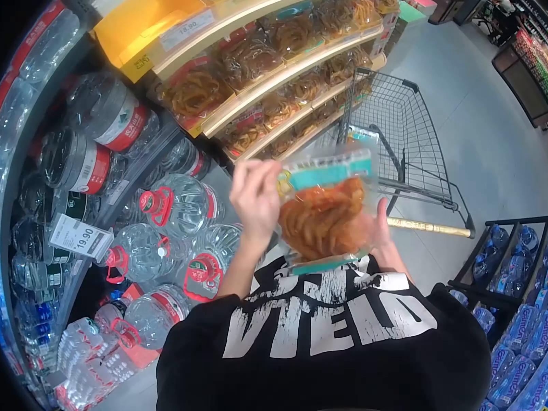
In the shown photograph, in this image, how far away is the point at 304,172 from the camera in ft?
0.956

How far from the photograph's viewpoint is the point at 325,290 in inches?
12.86

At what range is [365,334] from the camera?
0.192m

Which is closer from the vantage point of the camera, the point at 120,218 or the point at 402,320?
the point at 402,320

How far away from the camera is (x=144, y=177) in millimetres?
566

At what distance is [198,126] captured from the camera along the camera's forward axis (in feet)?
1.826

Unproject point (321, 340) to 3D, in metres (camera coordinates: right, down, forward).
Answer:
(0.053, 0.163, 0.212)

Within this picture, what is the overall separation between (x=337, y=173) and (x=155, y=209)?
51.2 centimetres

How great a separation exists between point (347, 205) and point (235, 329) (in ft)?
0.824

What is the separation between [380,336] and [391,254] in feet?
0.763

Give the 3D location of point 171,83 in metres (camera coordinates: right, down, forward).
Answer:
(-0.275, -0.317, 0.437)

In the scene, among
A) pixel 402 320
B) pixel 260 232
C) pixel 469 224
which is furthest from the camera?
pixel 469 224

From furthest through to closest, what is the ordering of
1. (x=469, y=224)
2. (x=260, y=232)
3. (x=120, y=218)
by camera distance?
(x=120, y=218) > (x=469, y=224) > (x=260, y=232)

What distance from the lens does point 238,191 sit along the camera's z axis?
0.276m

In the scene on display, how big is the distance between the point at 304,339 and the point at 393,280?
190 millimetres

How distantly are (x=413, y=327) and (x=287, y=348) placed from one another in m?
0.156

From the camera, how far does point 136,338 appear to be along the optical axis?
52.9 centimetres

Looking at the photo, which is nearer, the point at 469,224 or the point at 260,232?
the point at 260,232

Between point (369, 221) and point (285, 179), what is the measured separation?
20.0 centimetres

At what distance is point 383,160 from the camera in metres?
1.029

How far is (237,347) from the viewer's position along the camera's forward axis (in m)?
0.212

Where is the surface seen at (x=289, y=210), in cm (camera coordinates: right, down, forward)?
(2.4, 0.7, 32.8)

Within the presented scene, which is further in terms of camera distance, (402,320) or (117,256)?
(117,256)
